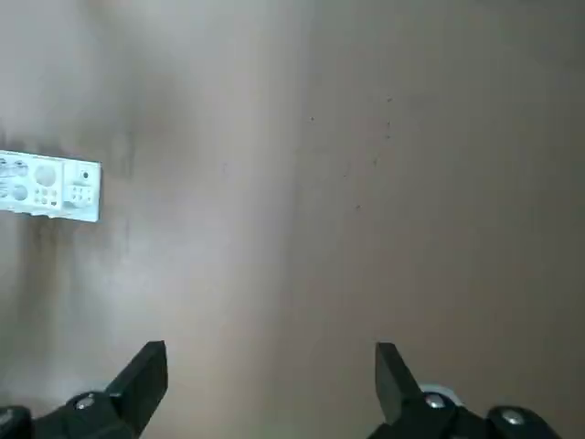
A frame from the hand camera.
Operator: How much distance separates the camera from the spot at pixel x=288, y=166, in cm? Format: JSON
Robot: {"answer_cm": 56.6}
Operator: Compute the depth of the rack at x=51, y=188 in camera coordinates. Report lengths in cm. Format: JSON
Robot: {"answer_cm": 50.0}
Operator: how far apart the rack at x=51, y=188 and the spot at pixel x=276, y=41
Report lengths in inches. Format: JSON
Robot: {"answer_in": 15.6}
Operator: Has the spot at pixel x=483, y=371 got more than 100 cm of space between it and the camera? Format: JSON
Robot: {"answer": false}
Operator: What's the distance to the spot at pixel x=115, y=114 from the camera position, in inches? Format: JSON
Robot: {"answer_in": 22.5}
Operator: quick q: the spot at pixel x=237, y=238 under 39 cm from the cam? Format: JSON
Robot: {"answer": false}
